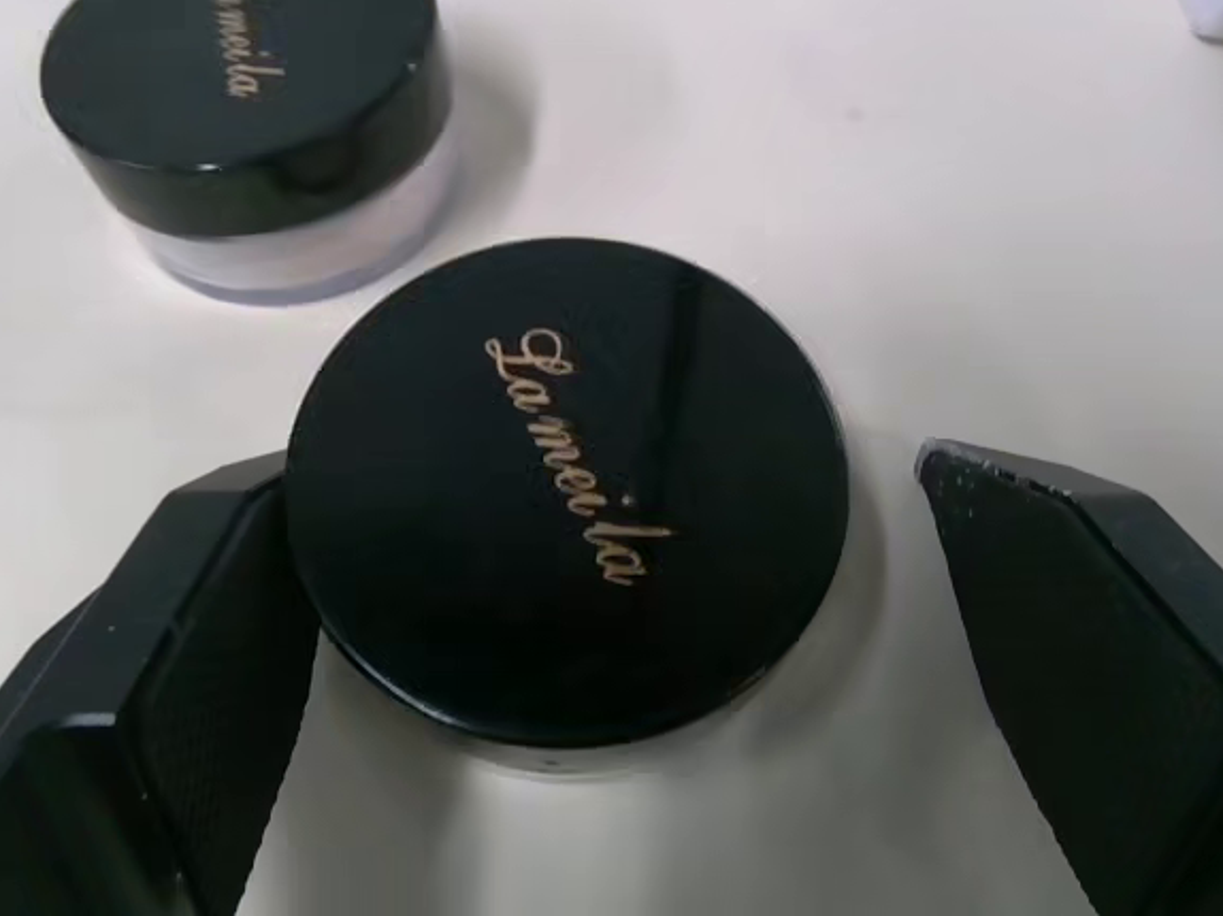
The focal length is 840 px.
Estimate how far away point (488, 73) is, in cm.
13.7
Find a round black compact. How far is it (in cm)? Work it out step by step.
Position in the image: (567, 480)
Endpoints: (311, 596), (823, 391)
Span in pixels = sqrt((823 - 311)^2 + (596 - 391)^2) = 552 px
True span: about 5.1 cm
Distance = focal length * true span / span in pixels = 840 * 5.1 / 552 = 7.8 cm
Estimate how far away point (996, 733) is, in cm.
8.6
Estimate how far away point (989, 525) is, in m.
0.083
